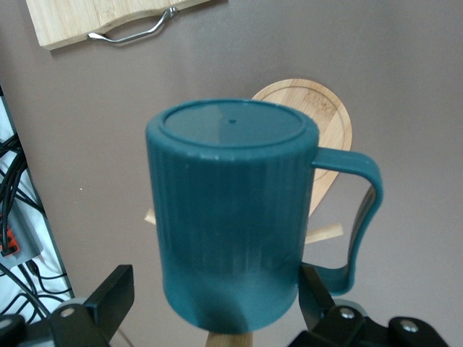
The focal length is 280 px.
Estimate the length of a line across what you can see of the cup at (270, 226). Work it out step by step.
Actual size ≈ 11.0 cm
Edges: (256, 101), (281, 315)
Size in pixels = √((281 - 256)² + (315 - 101)²) = 215 px
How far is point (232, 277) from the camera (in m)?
0.121
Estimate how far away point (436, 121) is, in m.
0.330
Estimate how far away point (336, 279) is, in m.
0.148
